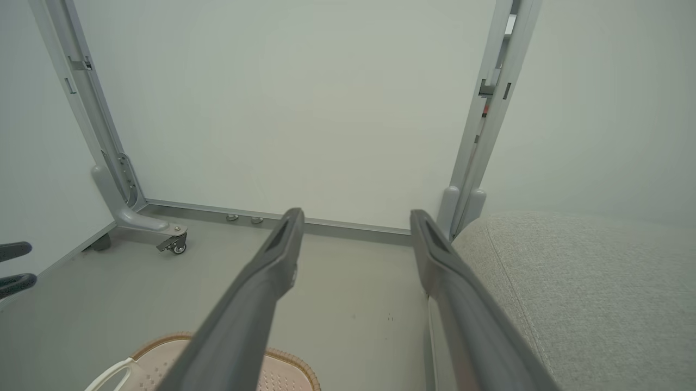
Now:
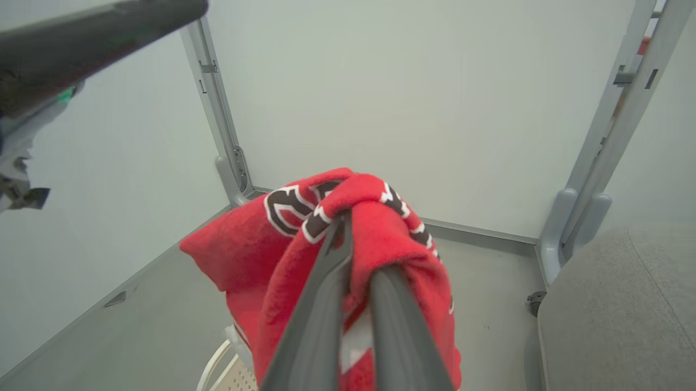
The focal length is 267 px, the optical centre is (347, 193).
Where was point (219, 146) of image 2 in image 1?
[96, 154]
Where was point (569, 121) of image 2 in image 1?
[447, 127]
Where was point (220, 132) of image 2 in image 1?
[97, 138]
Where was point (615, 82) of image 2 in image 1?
[480, 93]
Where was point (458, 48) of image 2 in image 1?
[348, 57]
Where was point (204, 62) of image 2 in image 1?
[75, 57]
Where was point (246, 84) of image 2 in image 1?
[129, 84]
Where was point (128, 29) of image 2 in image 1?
moved
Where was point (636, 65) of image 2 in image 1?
[495, 79]
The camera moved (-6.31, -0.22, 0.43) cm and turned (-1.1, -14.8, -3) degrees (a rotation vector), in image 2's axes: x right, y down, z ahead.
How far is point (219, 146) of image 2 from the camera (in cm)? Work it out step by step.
Same point in image 1: (96, 154)
Lens distortion: too large to triangulate
Depth: about 78.8 cm
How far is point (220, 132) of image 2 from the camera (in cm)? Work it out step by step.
Same point in image 1: (97, 138)
Lens distortion: too large to triangulate
Depth: about 79.4 cm
